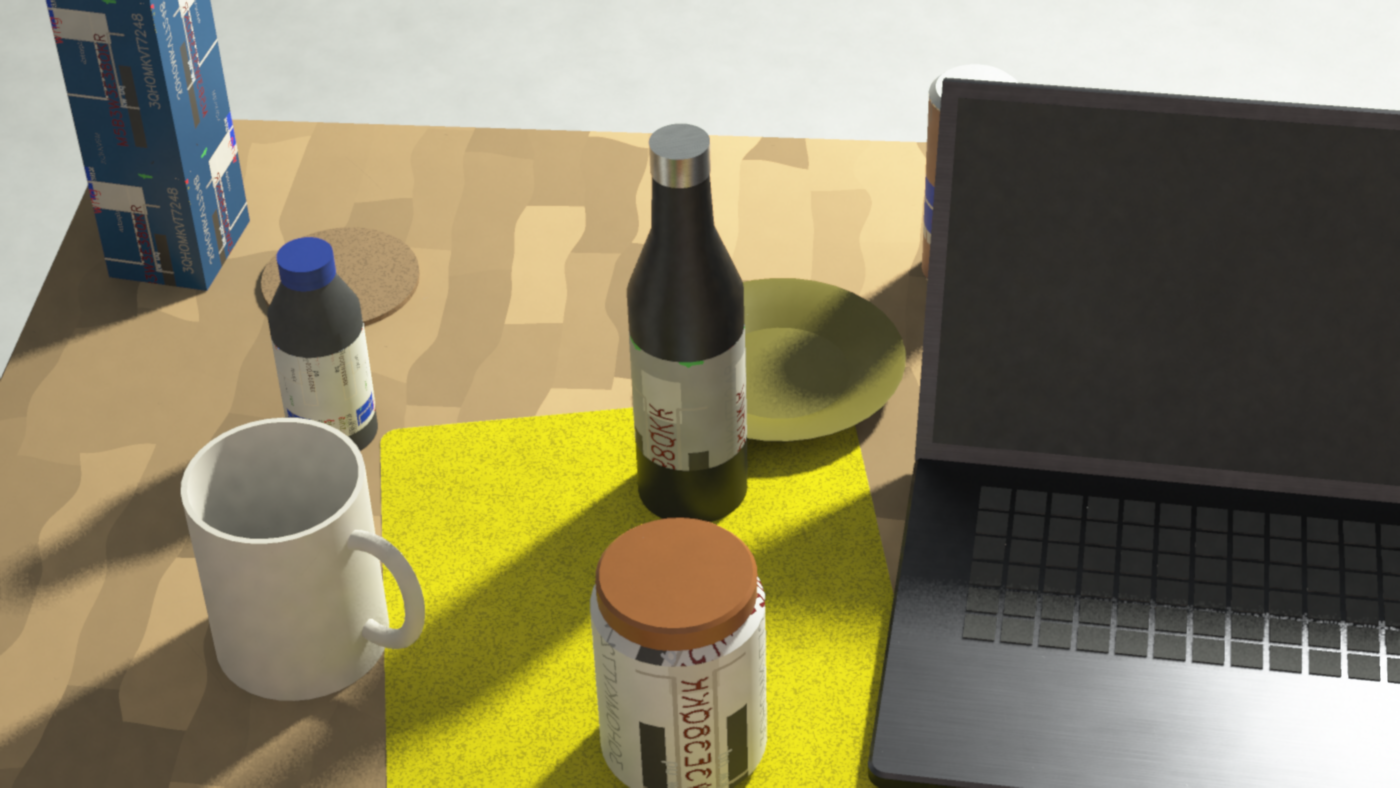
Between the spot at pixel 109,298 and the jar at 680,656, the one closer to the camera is the jar at 680,656.
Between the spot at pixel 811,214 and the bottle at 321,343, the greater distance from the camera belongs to the spot at pixel 811,214.
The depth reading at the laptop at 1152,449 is 1.37 m.
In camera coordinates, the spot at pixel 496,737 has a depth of 1.27 m.
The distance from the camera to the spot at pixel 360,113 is 2.72 m.
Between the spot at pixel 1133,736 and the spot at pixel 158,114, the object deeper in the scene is the spot at pixel 158,114.
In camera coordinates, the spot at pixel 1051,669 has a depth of 1.27 m.
